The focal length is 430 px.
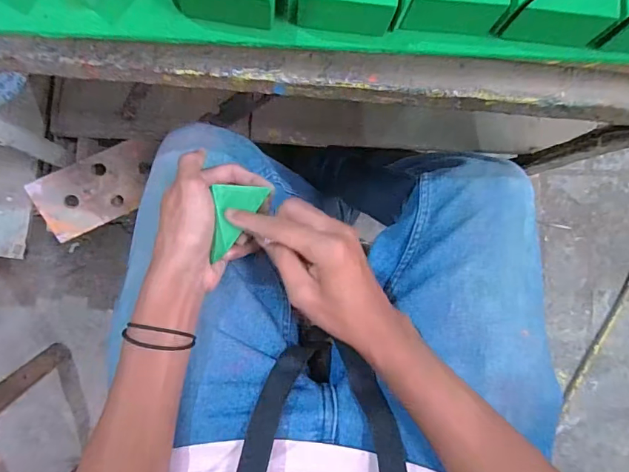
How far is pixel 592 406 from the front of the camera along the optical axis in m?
0.948

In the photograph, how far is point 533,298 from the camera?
39.8 cm

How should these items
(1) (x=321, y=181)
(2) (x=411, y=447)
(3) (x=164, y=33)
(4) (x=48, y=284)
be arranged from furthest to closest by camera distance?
(4) (x=48, y=284) > (1) (x=321, y=181) > (2) (x=411, y=447) > (3) (x=164, y=33)

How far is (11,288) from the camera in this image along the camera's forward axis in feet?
2.869

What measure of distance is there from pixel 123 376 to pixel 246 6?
25.1 cm

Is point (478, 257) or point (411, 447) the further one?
point (478, 257)

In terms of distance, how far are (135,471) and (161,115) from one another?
1.478 feet

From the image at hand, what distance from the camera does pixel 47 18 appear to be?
262mm

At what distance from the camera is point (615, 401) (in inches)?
37.18

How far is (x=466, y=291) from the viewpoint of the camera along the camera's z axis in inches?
15.13

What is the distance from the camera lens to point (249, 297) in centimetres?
36.6

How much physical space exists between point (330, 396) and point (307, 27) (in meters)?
0.273

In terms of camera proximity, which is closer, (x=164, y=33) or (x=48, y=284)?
(x=164, y=33)

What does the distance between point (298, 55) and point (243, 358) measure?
9.35 inches

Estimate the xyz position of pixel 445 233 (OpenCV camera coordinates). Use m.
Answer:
(0.128, -0.003, 0.419)

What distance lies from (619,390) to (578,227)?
367 millimetres

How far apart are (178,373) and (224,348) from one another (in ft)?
0.147

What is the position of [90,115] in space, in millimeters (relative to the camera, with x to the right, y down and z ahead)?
(-306, -164, 575)

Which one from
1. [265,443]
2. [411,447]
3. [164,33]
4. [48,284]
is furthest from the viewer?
[48,284]

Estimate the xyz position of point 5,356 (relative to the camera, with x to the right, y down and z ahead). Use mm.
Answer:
(-650, 254, 880)

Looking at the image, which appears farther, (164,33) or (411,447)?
(411,447)

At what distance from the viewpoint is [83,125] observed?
1.896 feet

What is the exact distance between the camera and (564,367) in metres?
0.950
